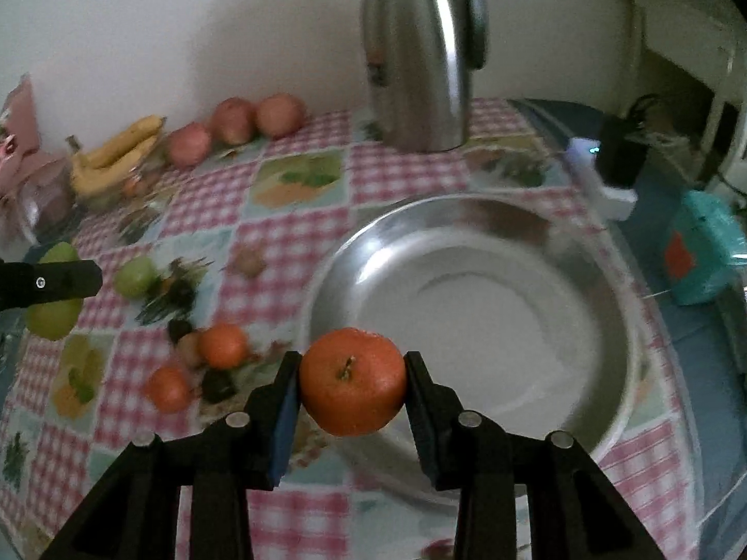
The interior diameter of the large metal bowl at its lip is 21.3 cm.
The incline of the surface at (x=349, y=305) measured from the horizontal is 40°.
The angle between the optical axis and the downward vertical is 36°.
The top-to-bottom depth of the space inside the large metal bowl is 3.0 cm.
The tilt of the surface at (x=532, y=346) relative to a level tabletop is 2°.
